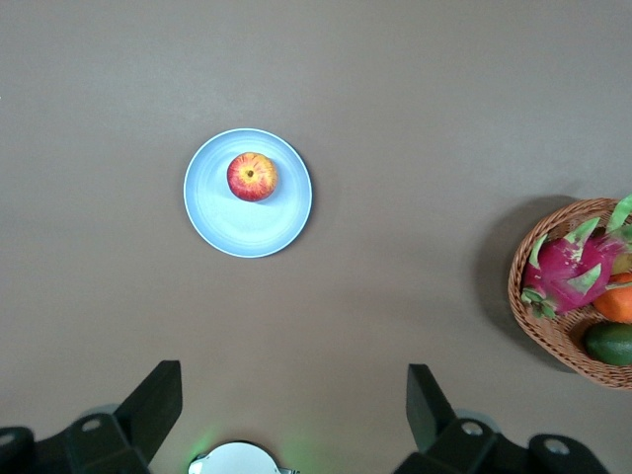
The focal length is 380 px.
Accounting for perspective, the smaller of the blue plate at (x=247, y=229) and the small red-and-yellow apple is the small red-and-yellow apple.
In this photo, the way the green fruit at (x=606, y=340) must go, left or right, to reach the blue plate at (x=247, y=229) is left.
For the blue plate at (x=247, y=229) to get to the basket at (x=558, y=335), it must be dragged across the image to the right.
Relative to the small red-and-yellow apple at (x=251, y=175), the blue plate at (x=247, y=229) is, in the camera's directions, 0.018 meters to the left, 0.075 meters down and 0.067 meters forward.
